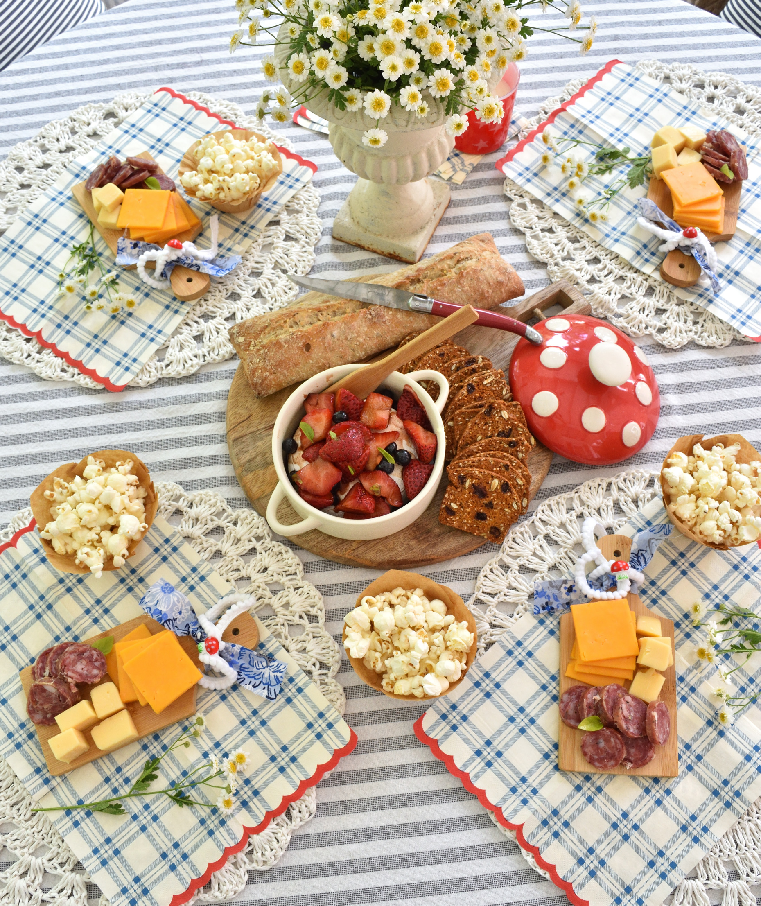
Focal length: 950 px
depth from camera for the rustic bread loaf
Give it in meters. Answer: 0.929
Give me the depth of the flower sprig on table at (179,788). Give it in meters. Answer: 0.817
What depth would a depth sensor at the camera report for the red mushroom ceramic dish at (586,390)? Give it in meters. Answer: 0.892
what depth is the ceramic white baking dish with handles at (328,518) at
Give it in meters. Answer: 0.820
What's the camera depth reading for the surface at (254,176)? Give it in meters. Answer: 0.998
